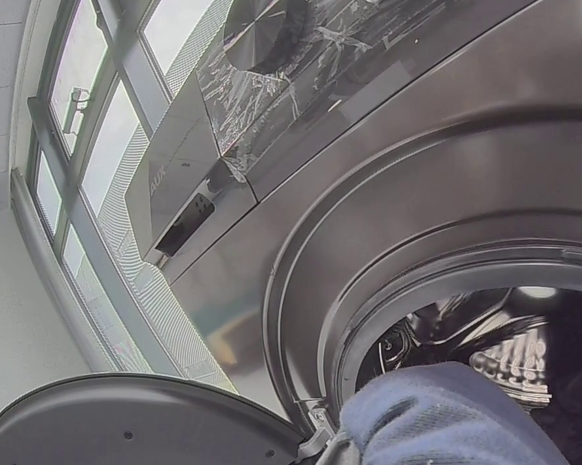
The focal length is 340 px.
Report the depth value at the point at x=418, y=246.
0.188 meters
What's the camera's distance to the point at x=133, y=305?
2.511 meters
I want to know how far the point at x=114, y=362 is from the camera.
3.306 meters
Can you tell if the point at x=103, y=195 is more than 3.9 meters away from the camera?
nope
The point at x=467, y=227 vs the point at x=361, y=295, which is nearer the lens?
the point at x=467, y=227
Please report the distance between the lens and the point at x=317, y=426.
0.316 meters
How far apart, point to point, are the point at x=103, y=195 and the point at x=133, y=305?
0.834 meters
